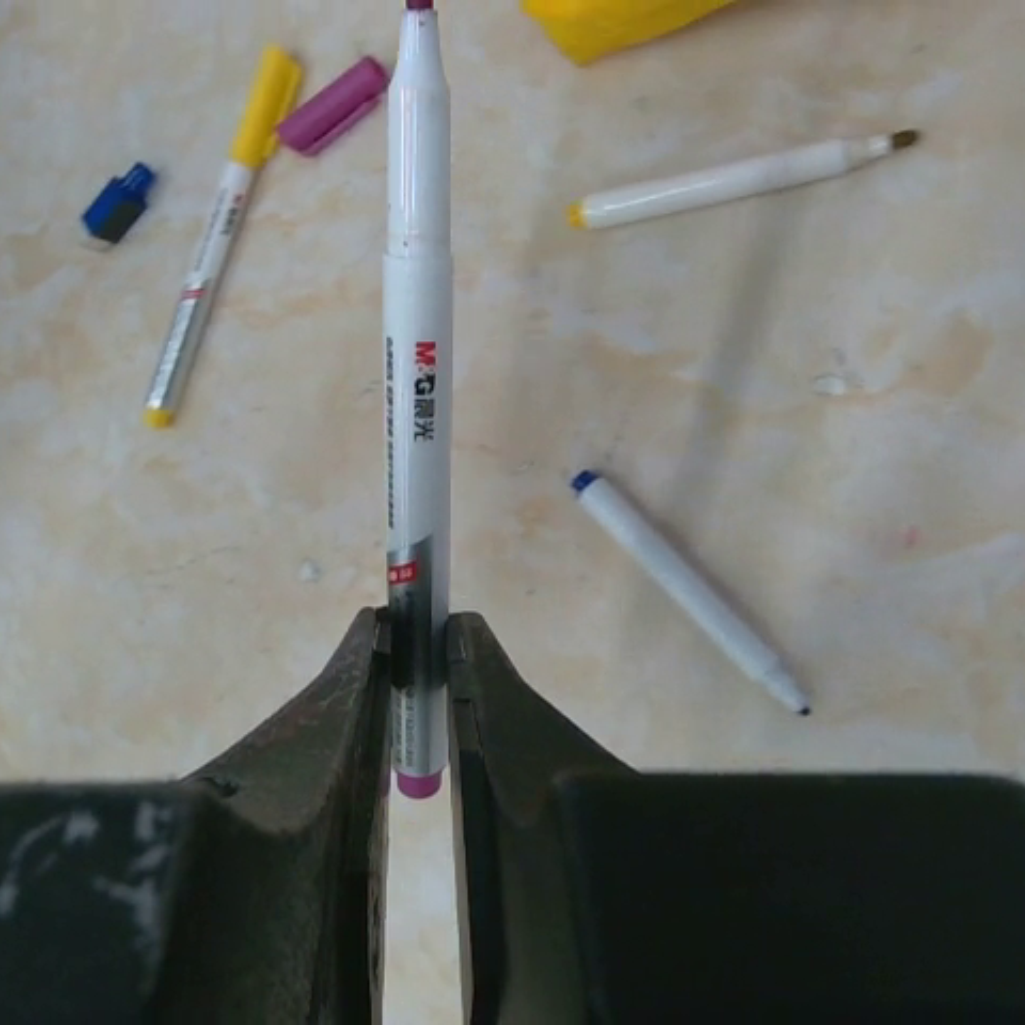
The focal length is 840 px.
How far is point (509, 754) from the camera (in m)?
0.085
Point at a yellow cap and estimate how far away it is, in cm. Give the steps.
Location: (276, 75)
Edges: (248, 167), (286, 54)
Size in pixels = sqrt((286 - 248)^2 + (167 - 54)^2) = 119 px
Physical size: about 4.0 cm
Depth = focal length * physical size / size in pixels = 840 * 4.0 / 119 = 28.2 cm
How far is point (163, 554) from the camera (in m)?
0.318
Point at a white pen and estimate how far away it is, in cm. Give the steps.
Location: (831, 159)
Edges: (569, 218), (916, 139)
Size in pixels = sqrt((916 - 569)^2 + (218 - 139)^2) = 356 px
Physical size: about 8.7 cm
Depth = focal length * physical size / size in pixels = 840 * 8.7 / 356 = 20.5 cm
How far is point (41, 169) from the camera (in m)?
0.358
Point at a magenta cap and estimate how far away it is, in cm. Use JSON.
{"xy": [329, 116], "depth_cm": 27.5}
